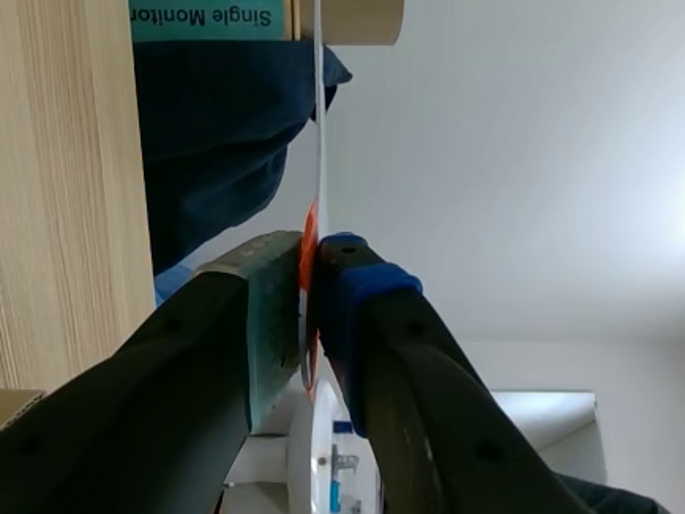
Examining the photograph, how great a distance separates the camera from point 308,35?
0.566 meters

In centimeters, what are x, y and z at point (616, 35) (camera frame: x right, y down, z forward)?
(51.1, -41.4, 111.2)

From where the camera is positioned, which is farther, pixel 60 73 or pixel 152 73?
pixel 152 73

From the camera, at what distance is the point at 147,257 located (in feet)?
1.628

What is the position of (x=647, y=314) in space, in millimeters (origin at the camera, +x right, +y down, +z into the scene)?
(1109, 210, 2188)

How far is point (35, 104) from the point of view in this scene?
33.5cm

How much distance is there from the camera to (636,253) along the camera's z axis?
1810mm

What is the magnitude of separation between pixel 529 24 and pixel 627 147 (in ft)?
1.495

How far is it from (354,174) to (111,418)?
1.519m

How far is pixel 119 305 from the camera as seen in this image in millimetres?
447

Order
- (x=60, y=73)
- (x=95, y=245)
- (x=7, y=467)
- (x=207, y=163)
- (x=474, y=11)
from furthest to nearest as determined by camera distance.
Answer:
(x=474, y=11) → (x=207, y=163) → (x=95, y=245) → (x=60, y=73) → (x=7, y=467)

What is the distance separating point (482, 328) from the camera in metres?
2.415

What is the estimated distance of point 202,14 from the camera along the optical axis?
521 mm

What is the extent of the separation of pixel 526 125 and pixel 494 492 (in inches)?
54.55

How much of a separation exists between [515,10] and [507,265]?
3.290ft

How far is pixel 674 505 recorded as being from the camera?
2.229m

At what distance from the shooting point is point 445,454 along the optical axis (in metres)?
0.066

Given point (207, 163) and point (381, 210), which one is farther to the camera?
point (381, 210)

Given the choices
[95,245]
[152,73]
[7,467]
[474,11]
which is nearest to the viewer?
[7,467]

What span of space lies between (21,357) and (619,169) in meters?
1.439

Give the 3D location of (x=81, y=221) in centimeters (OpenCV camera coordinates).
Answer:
(-16.1, -2.2, 38.8)

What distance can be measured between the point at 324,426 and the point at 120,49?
198.1 centimetres

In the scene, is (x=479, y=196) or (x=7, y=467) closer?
(x=7, y=467)
